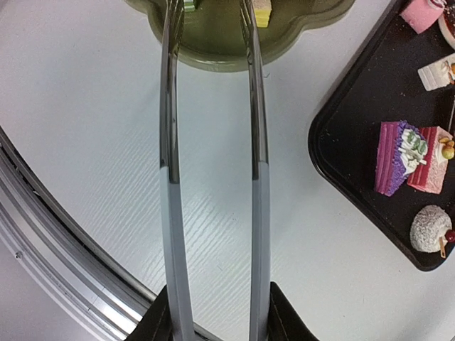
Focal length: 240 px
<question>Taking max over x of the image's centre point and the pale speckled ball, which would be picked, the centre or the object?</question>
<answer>the object</answer>
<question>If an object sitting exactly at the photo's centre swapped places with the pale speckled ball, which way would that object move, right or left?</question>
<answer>right</answer>
